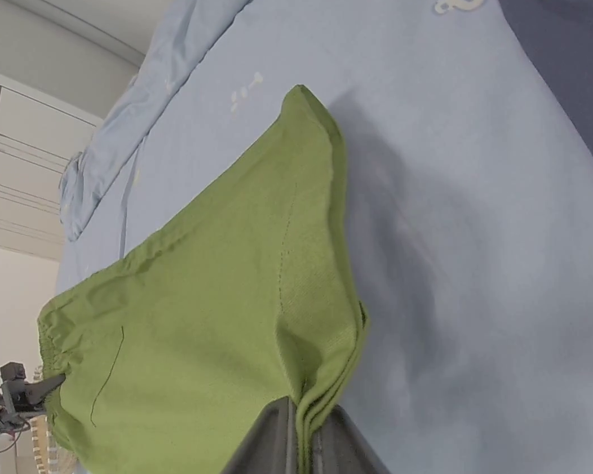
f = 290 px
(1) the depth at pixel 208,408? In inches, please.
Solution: 6.7 in
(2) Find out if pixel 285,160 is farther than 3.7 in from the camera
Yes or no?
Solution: yes
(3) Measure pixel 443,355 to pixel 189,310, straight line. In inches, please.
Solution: 7.4 in
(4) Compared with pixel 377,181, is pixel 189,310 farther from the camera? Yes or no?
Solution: yes
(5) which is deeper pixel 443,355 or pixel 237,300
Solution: pixel 237,300
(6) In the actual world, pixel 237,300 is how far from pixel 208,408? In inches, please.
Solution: 3.0 in
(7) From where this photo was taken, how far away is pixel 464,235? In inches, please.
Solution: 4.8 in
